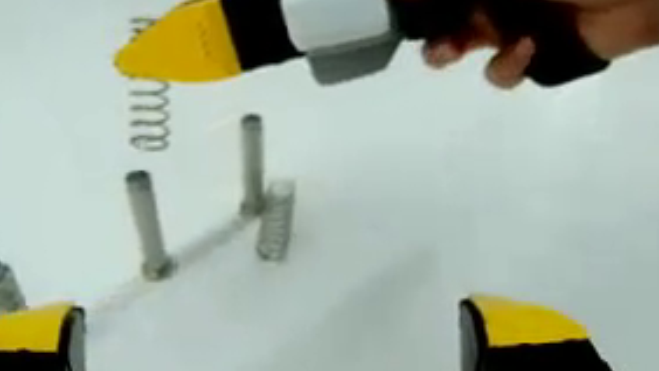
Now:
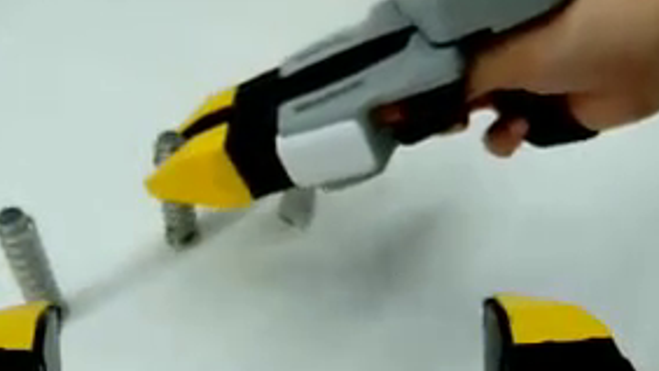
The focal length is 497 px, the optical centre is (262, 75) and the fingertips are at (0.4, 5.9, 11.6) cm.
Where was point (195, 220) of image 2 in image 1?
[169, 255]
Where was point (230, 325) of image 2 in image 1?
[213, 355]
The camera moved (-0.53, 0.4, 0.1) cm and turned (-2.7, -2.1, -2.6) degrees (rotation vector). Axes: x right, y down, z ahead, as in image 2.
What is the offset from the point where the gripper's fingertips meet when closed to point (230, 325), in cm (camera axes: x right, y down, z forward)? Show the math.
In image 1: (213, 355)
Lens distortion: too large to triangulate
Depth ≈ 18.2 cm
Right of the camera ≈ -1.3 cm
Down from the camera ≈ 10.1 cm
From the fingertips = (right, down, depth) - fingertips = (-1.3, 10.1, 18.2) - (0.4, 5.9, 11.6) = (-1.7, 4.2, 6.6) cm
Would closing now pinch that exact spot? no
